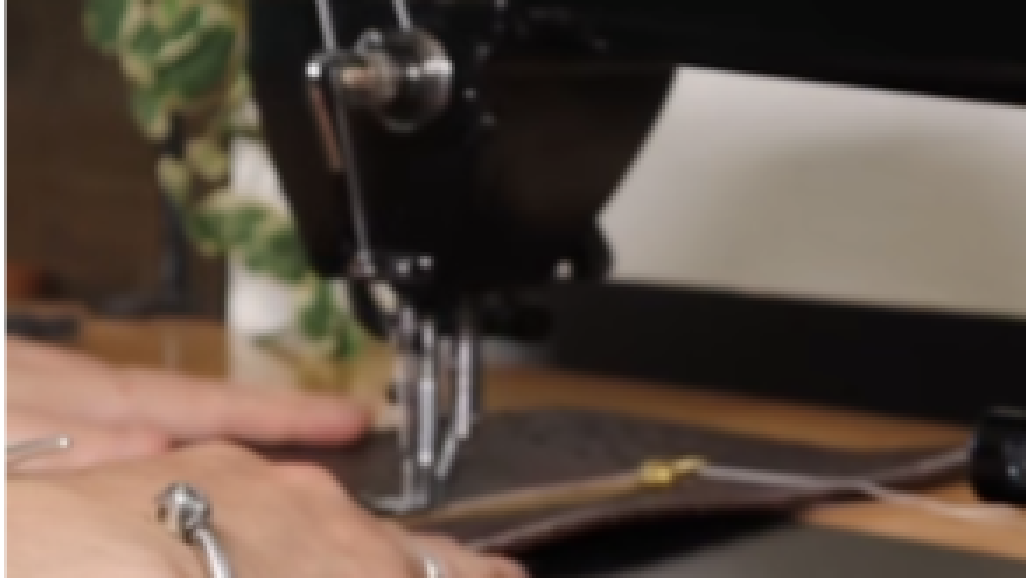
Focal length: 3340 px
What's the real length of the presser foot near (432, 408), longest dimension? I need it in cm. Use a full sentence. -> Physically, the presser foot near (432, 408) is about 7.2 cm in length.
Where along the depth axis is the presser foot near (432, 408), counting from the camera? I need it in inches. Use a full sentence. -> The range from the camera to the presser foot near (432, 408) is 44.5 in.
